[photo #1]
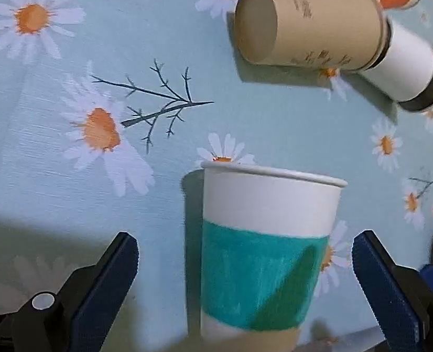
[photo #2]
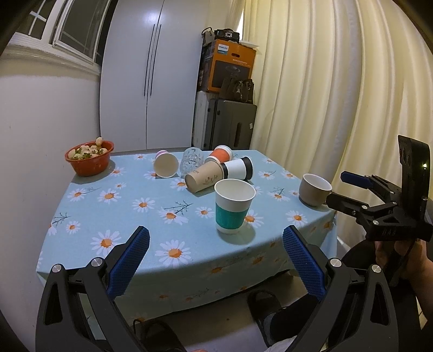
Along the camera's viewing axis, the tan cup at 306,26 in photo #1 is 6.6 inches out.
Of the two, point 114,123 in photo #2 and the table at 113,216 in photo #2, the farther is point 114,123 in photo #2.
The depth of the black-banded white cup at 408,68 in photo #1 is 8.8 inches.
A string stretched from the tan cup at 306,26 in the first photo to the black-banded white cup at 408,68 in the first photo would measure 4.8 inches.
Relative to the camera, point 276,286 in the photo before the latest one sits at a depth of 5.3 inches.
